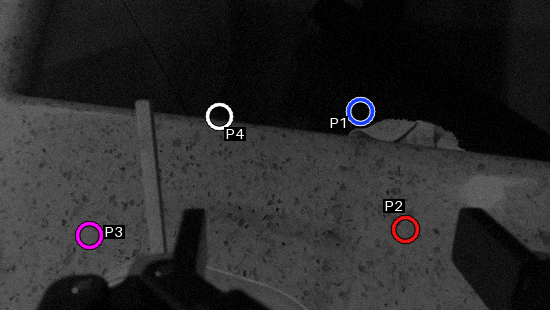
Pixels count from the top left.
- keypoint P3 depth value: 27 cm
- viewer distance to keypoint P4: 124 cm
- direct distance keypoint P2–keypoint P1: 99 cm
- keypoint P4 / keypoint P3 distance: 98 cm
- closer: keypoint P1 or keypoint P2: keypoint P2
